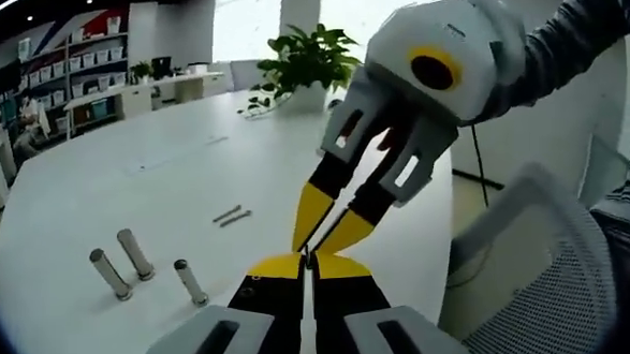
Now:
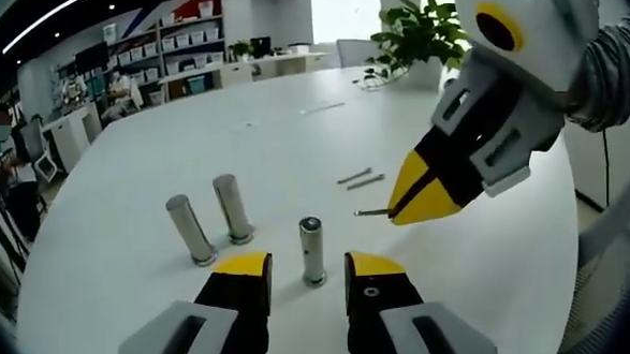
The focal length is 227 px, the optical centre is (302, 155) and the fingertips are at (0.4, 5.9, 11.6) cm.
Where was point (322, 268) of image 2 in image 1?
[202, 292]
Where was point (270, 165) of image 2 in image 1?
[162, 209]
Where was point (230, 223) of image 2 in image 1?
[135, 265]
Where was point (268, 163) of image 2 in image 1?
[160, 207]
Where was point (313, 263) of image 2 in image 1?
[193, 290]
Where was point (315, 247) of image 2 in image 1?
[188, 279]
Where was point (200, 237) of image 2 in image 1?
[117, 278]
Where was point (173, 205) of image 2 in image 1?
[94, 257]
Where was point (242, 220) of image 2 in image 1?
[143, 262]
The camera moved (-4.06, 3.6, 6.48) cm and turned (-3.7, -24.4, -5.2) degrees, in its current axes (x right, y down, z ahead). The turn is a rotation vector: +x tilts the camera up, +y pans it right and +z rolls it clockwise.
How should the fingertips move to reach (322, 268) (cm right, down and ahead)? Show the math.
Same point in image 1: (202, 292)
Lens distortion: too large to triangulate
Estimated depth ≈ 14.8 cm
Right of the camera ≈ 1.4 cm
Down from the camera ≈ 8.1 cm
From the fingertips = (right, down, depth) − fingertips = (1.4, 8.1, 14.8) − (0.4, 5.9, 11.6) = (1.0, 2.2, 3.2) cm
Between the fingers? no
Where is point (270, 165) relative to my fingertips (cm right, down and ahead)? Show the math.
Same point in image 1: (162, 209)
Lens distortion: too large to triangulate
Estimated depth ≈ 31.9 cm
Right of the camera = (x − centre x) × depth / focal length = (270 − 302) × 31.9 / 227 = -4.5 cm
Down from the camera = (y − centre y) × depth / focal length = (165 − 155) × 31.9 / 227 = 1.4 cm
From the fingertips = (right, down, depth) − fingertips = (-4.5, 1.4, 31.9) − (0.4, 5.9, 11.6) = (-4.9, -4.5, 20.3) cm
Between the fingers? no
